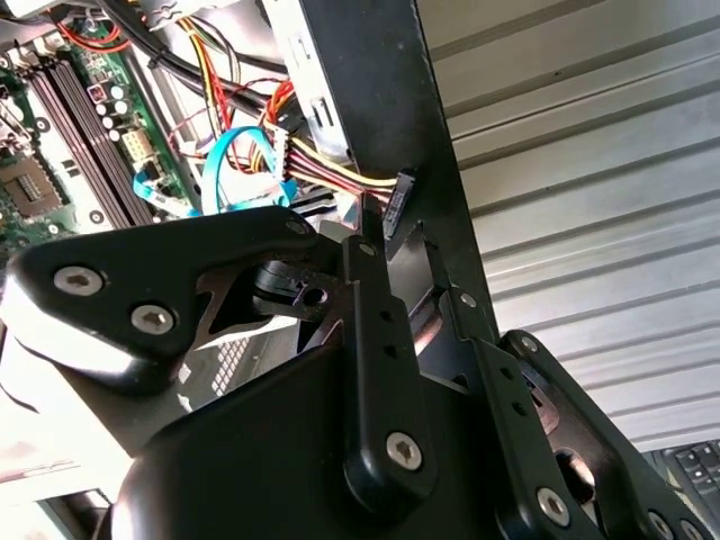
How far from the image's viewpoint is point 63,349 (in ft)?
0.214

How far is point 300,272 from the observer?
4.42 inches

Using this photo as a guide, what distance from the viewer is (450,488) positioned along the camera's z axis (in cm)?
7.2

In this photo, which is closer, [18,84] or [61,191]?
[18,84]

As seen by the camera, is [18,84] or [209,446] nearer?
[209,446]

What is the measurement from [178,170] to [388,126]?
233mm

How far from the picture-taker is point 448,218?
0.170 m

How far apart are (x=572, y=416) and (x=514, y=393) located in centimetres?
2.3

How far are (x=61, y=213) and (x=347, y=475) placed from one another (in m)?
0.379

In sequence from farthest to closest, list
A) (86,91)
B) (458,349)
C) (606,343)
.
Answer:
(606,343) > (86,91) > (458,349)

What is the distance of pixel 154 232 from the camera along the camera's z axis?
86mm

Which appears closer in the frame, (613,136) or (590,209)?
(613,136)

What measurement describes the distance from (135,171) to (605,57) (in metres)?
0.343

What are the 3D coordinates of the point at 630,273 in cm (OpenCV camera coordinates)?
(22.4, 0.5, 36.3)

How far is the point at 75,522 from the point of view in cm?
53.0

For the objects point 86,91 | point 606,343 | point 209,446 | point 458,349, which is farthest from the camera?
point 606,343

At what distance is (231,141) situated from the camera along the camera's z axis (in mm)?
190

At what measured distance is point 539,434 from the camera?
83 mm

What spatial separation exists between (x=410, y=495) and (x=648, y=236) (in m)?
0.368

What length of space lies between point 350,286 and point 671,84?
32.3cm

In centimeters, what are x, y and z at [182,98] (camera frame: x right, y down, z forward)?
(-12.7, -12.2, 32.0)

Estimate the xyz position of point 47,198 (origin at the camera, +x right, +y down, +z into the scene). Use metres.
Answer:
(-0.244, -0.054, 0.345)

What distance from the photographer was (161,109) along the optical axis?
0.321m
